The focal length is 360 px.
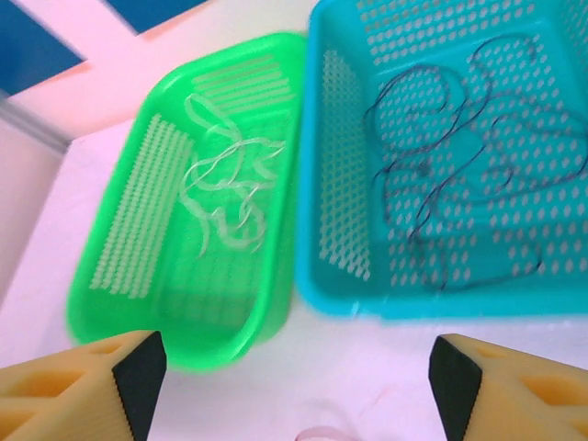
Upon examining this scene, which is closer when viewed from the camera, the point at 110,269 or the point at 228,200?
the point at 110,269

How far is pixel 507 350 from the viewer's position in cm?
7.9

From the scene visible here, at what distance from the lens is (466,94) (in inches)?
14.72

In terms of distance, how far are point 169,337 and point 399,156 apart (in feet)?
0.999

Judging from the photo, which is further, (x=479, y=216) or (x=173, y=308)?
(x=173, y=308)

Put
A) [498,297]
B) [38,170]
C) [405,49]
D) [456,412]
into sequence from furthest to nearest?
[38,170] → [405,49] → [498,297] → [456,412]

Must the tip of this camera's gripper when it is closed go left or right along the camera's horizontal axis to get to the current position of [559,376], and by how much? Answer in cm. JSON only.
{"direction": "right", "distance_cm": 5.1}

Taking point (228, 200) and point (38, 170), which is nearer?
point (228, 200)

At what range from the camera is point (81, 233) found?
621mm

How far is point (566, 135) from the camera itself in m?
0.311

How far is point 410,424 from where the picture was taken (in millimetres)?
283

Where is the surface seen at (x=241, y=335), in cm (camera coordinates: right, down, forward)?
(-4.0, 8.9, 28.0)

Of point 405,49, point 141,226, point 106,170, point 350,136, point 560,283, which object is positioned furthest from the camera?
point 106,170

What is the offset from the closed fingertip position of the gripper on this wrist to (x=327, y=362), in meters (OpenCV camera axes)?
(0.031, 0.098, 0.240)

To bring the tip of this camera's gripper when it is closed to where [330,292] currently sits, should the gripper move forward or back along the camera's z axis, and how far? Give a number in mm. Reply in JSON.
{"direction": "forward", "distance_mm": 166}

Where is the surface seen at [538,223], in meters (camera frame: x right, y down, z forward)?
(0.203, 0.003, 0.294)

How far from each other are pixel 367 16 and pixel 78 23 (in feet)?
1.411

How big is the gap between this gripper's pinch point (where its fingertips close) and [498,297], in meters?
0.154

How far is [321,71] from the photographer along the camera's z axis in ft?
1.167

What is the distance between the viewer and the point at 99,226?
0.420 m

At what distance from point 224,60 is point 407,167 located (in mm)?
261

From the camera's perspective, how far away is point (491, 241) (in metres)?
0.307

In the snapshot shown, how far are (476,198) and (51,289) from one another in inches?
25.22

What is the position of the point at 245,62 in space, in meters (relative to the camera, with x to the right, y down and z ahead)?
(-0.057, -0.195, 0.442)

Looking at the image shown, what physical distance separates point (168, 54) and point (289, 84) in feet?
0.790

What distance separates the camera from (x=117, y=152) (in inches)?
26.54

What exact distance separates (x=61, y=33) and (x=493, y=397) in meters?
0.703
